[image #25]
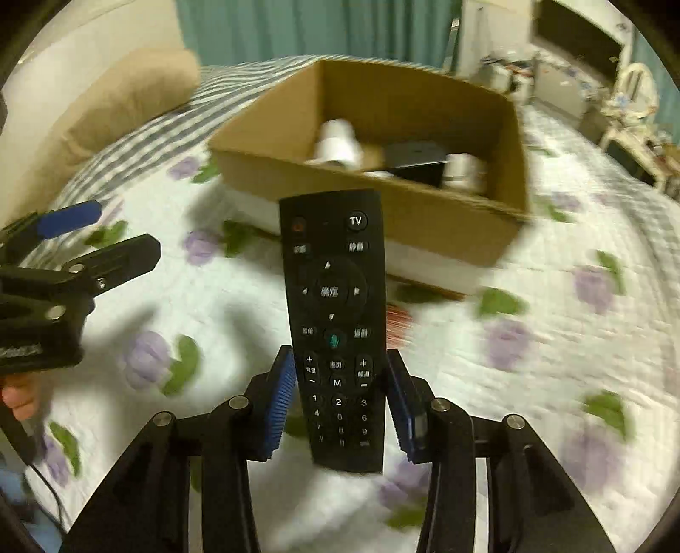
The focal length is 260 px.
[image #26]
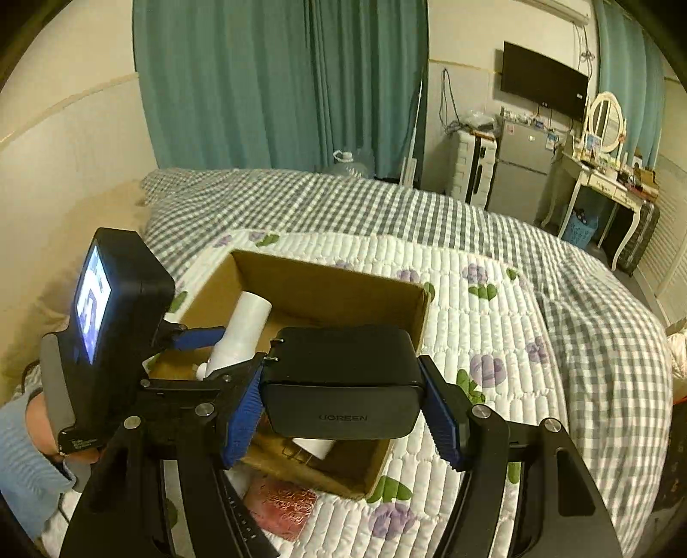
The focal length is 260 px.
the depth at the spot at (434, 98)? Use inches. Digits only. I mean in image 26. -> 60.9
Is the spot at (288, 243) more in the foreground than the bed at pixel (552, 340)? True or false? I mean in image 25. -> true
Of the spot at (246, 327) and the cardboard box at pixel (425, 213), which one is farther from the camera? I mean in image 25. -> spot at (246, 327)
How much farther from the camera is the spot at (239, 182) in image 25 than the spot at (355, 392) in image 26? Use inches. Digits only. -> 3.3
